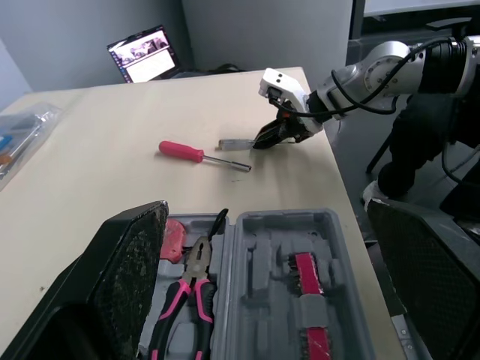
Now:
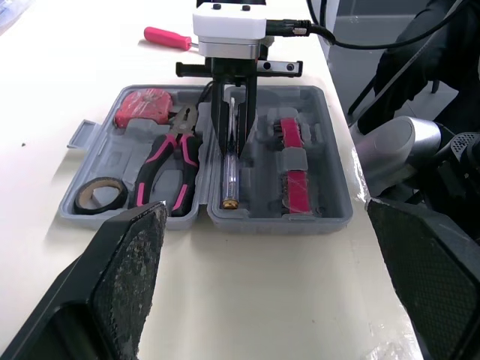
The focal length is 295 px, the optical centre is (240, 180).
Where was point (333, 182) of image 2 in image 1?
[357, 342]
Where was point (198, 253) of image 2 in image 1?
out of view
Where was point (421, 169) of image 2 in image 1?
hidden
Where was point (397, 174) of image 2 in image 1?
hidden
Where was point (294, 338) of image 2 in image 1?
out of view
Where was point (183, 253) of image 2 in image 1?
out of view
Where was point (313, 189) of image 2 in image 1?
[336, 347]
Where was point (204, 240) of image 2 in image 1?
out of view
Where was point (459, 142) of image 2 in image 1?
out of view
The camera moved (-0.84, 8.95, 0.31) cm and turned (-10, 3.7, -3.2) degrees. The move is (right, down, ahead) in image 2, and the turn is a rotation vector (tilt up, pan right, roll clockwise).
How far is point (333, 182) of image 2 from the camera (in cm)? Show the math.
Same point in image 1: (357, 342)
Lens distortion: small
Corrected for the turn = (357, 342) rotated by (10, -3.7, 3.2) degrees = (321, 283)
Parallax in y = 283 − 182 = 101 px
Pixels from centre = 283 − 180 = 103 px
Depth = (focal length × move down − pixels from centre × move ahead) ÷ parallax = (295 × 8.95 − 103 × 0.31) ÷ 101 = (2640.25 − 31.93) ÷ 101 = 2608.32 ÷ 101 = 25.8 cm
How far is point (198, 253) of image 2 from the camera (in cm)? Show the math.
Same point in image 1: out of view, so can't triangulate
Depth by eye ≈ 23.8 cm
